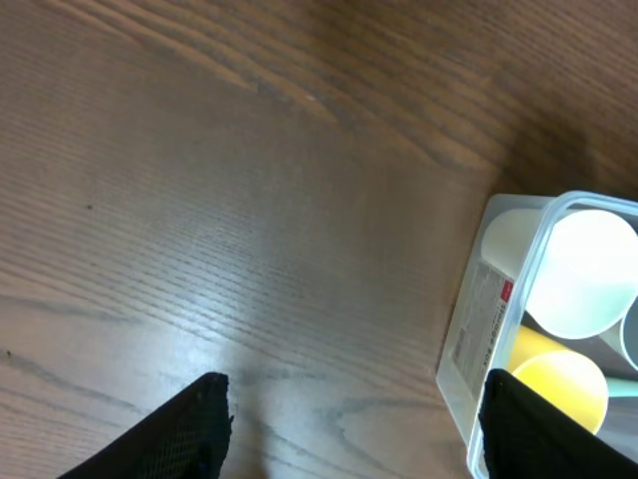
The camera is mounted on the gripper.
What's the depth of point (475, 321) in this frame in cm?
Answer: 28.9
Would you say point (64, 409) sits under 60 cm away from the camera? True or false?
Answer: true
How far back is point (424, 414) relative to point (293, 43), as seen by the camera in cm?
Answer: 6.6
Let me know the depth of the container located at (476, 331). Answer in cm.
Answer: 28.2
depth of point (334, 245)
Answer in cm.
Answer: 31.9
